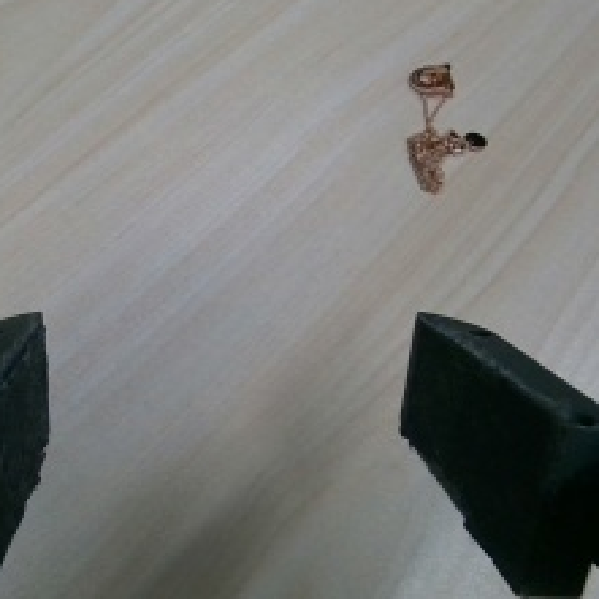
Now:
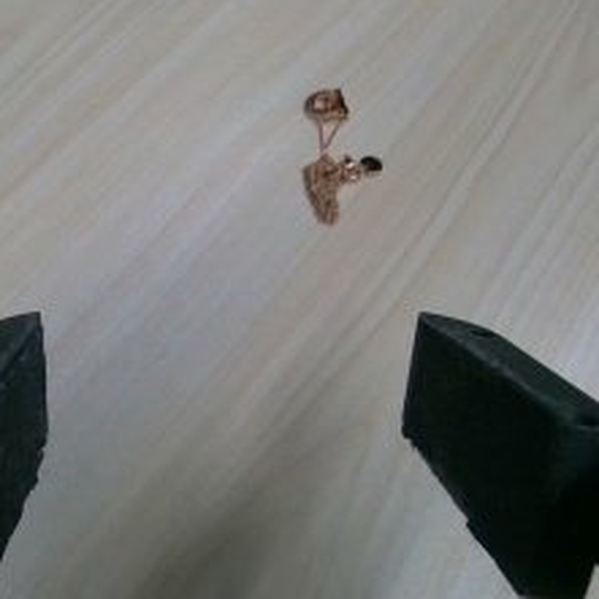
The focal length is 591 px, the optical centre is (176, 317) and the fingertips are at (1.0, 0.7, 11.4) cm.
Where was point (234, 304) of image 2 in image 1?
[338, 260]
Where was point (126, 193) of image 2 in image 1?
[230, 147]
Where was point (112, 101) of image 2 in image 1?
[219, 59]
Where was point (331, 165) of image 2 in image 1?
[436, 137]
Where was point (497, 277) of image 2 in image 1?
out of view
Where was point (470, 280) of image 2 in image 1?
[573, 259]
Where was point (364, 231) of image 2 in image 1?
[467, 203]
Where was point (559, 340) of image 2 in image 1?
out of view
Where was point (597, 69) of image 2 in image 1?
out of view
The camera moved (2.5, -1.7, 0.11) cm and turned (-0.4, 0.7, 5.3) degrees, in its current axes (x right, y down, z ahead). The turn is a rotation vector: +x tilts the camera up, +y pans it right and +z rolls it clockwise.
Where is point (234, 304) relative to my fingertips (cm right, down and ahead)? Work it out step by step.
Match in image 1: (338, 260)
Lens distortion: small
With the camera's turn undone = (338, 260) rotated by (0.4, -0.7, -5.3) degrees = (324, 242)
Parallax in x = 324 - 234 = 90 px
Pixels from centre = 324 - 176 = 148 px
Depth = (focal length * move right - pixels from centre * move ahead) / parallax = (591 * 2.5 - 148 * 0.11) / 90 = (1477.5 - 16.28) / 90 = 1461.22 / 90 = 16.2 cm
Right of the camera = (x - centre x) * depth / focal length = (234 - 176) * 16.2 / 591 = 1.6 cm
Down from the camera = (y - centre y) * depth / focal length = (304 - 317) * 16.2 / 591 = -0.4 cm
Offset = (right, down, depth) - fingertips = (1.6, -0.4, 16.2) - (1.0, 0.7, 11.4) = (0.6, -1.1, 4.8) cm
Between the fingers? no
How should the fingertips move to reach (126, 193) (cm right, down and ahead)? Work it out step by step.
Match in image 1: (230, 147)
Lens distortion: small
With the camera's turn undone = (230, 147) rotated by (0.4, -0.7, -5.3) degrees = (207, 139)
Parallax in x = 207 - 126 = 81 px
Pixels from centre = 207 - 176 = 31 px
Depth = (focal length * move right - pixels from centre * move ahead) / parallax = (591 * 2.5 - 31 * 0.11) / 81 = (1477.5 - 3.41) / 81 = 1474.09 / 81 = 18.2 cm
Right of the camera = (x - centre x) * depth / focal length = (126 - 176) * 18.2 / 591 = -1.5 cm
Down from the camera = (y - centre y) * depth / focal length = (193 - 317) * 18.2 / 591 = -3.8 cm
Offset = (right, down, depth) - fingertips = (-1.5, -3.8, 18.2) - (1.0, 0.7, 11.4) = (-2.5, -4.5, 6.8) cm
Between the fingers? no
